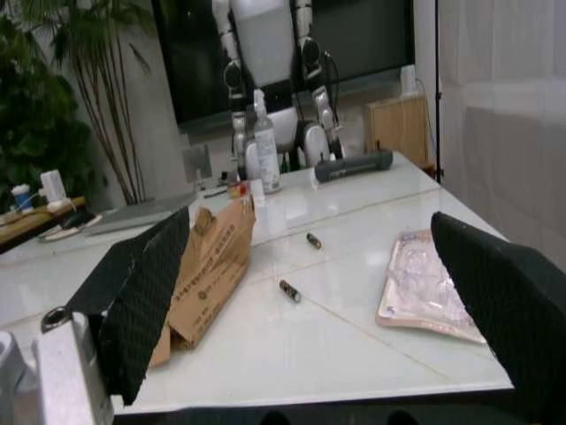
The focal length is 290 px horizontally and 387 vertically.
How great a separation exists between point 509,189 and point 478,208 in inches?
11.27

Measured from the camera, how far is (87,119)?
8.369ft

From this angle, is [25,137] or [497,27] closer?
[497,27]

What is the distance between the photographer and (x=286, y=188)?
809 mm

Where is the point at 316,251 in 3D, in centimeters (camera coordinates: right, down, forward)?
(6.0, 4.6, 46.1)

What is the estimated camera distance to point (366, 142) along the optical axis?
2.166 meters

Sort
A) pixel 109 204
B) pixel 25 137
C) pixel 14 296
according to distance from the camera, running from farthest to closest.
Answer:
pixel 109 204 > pixel 25 137 > pixel 14 296

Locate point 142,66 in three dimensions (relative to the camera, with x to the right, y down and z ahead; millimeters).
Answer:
(-1161, -941, 2405)

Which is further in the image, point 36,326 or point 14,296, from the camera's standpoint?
point 14,296

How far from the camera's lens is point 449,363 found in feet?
0.800

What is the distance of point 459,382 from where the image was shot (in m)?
0.229

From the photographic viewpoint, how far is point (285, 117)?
1018 millimetres

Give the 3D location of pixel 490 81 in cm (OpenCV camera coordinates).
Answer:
(93.3, -44.0, 123.3)

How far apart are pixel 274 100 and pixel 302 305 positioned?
2.560 ft

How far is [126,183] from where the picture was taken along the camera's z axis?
260.5 centimetres

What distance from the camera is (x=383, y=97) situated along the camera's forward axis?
85.21 inches

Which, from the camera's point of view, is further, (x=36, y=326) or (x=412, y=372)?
(x=36, y=326)

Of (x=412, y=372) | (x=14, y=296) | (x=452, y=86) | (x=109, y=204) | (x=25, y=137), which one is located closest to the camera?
(x=412, y=372)

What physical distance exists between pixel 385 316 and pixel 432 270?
0.089 meters

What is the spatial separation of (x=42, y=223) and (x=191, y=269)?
5.060 feet

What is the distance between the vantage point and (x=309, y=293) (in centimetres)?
37.2

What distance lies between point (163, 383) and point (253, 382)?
0.331 feet

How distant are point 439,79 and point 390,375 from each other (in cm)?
192.7
